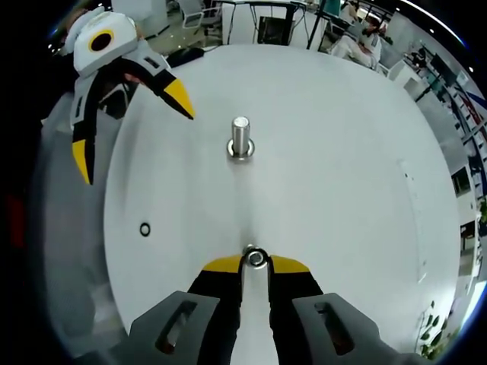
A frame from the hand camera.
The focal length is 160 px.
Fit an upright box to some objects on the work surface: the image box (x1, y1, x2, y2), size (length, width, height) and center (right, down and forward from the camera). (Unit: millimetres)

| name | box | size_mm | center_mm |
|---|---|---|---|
| silver metal bolt | [227, 116, 254, 160] | [33, 23, 67] | [-4, -46, 185] |

